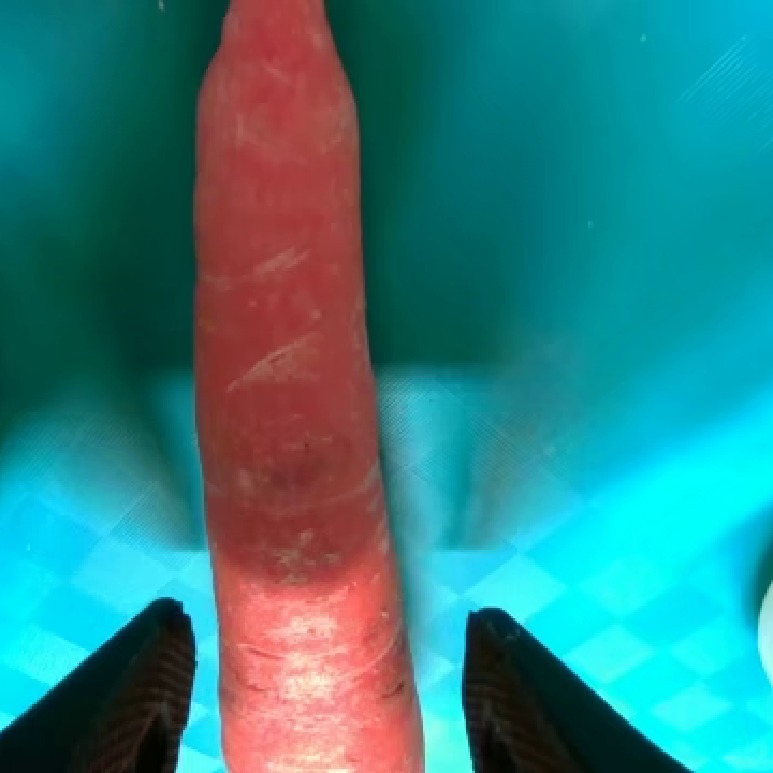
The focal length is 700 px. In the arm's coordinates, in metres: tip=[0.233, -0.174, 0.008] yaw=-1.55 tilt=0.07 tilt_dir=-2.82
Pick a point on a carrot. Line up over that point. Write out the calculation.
Carrot: pixel (316, 675)
Where the gripper would land: (323, 635)
Offset right in the picture ~ -0.001 m
Offset up in the picture ~ 0.004 m
Picture right, in the arm's axes = (cos(yaw), sin(yaw)) = (cos(-1.55), sin(-1.55)) = (0.021, -1.000)
Picture up, in the arm's axes = (-sin(yaw), cos(yaw)) = (1.000, 0.021)
Move = offset right * picture right + offset up * picture up = -0.001 * (0.021, -1.000) + 0.004 * (1.000, 0.021) = (0.004, 0.001) m
Target = tip + move = (0.233, -0.174) + (0.004, 0.001) = (0.237, -0.173) m
Distance to move = sqrt(0.004**2 + 0.001**2) = 0.004 m
Lined up to begin with (within 0.02 m)? 0.004 < 0.02, so yes
